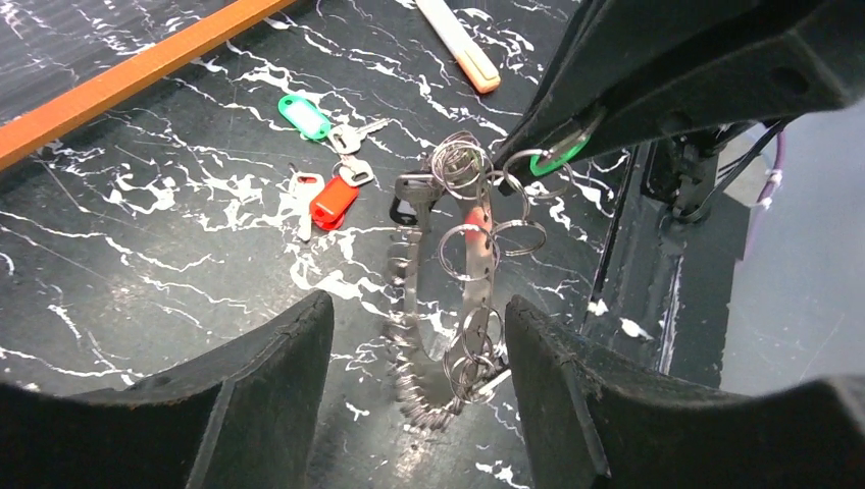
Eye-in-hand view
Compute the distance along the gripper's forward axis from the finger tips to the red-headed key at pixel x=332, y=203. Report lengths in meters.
0.15 meters

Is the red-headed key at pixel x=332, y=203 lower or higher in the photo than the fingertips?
higher

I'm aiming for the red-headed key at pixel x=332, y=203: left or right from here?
left

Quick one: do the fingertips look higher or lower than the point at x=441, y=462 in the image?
higher

